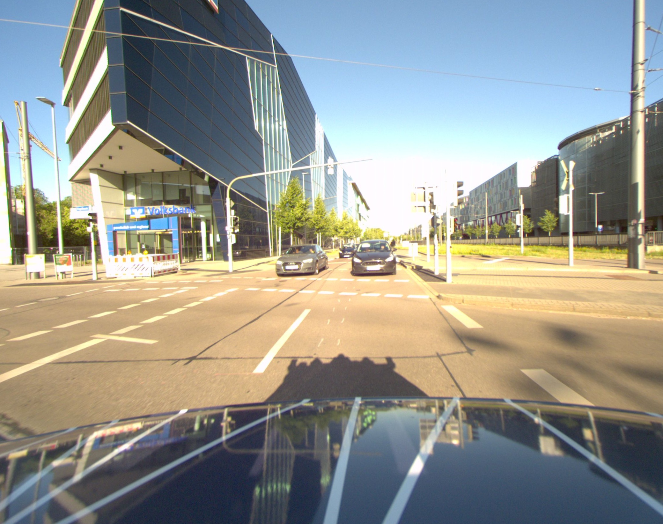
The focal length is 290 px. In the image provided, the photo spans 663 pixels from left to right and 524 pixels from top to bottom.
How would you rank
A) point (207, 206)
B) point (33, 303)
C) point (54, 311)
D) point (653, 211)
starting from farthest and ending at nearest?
point (653, 211) → point (207, 206) → point (33, 303) → point (54, 311)

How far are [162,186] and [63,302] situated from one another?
68.0ft

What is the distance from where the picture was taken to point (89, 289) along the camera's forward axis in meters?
12.0

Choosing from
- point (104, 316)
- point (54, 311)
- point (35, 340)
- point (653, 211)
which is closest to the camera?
point (35, 340)

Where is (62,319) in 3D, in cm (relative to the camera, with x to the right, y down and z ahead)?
(-626, 133, 754)

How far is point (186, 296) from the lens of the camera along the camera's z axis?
9.59 metres

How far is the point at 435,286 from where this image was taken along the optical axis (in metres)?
7.01

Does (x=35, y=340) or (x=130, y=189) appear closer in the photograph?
(x=35, y=340)

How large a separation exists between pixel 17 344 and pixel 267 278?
8.05m

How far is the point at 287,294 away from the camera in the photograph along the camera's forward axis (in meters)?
9.14

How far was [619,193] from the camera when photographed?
2045 inches

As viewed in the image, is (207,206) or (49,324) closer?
(49,324)

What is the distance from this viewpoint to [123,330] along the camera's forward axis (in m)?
6.18

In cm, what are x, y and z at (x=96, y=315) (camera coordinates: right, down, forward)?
(-563, 127, 767)

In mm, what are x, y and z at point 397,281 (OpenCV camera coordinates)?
(1877, 539, 8030)

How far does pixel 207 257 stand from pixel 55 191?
14.1 m

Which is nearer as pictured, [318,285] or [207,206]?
[318,285]

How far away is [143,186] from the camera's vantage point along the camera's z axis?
28.4 meters

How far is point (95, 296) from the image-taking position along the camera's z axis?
10415 millimetres

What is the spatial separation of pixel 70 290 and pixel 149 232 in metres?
20.8

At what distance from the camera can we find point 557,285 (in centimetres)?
645

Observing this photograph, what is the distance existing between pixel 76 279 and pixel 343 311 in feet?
51.4

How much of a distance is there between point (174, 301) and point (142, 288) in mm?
4040
